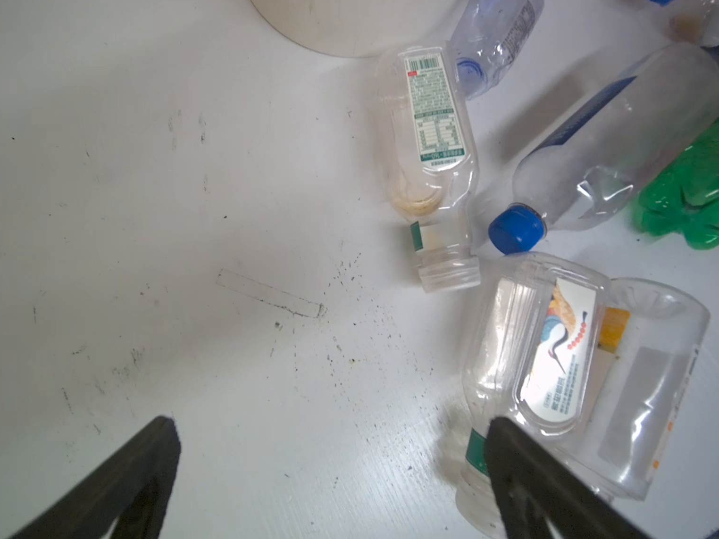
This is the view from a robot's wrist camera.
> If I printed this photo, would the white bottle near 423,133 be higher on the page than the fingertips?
Yes.
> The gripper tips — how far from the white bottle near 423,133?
Roughly 17.7 cm.
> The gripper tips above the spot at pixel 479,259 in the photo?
No.
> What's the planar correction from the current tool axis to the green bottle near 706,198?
25.2 cm right, then 2.4 cm up.
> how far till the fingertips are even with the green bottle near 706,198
Roughly 14.3 cm.
